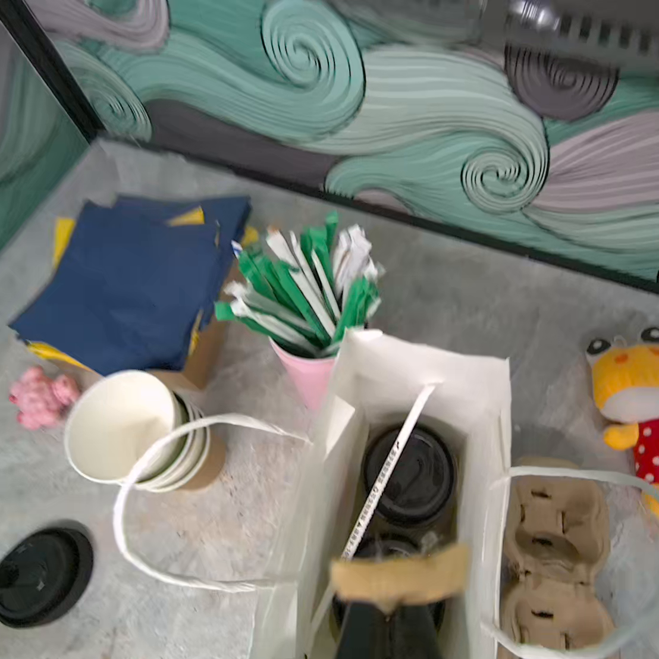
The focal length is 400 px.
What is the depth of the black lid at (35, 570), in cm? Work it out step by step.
Real span ≈ 8.5 cm
Edge pixels: (13, 548), (71, 606)
Span in the image = √((71 − 13)² + (606 − 548)²) = 82 px
Distance from the camera = focal length × real span / span in the image = 400 × 8.5 / 82 = 41.5 cm
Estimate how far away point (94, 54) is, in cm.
61.4
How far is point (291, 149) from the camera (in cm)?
64.8
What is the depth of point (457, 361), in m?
0.266
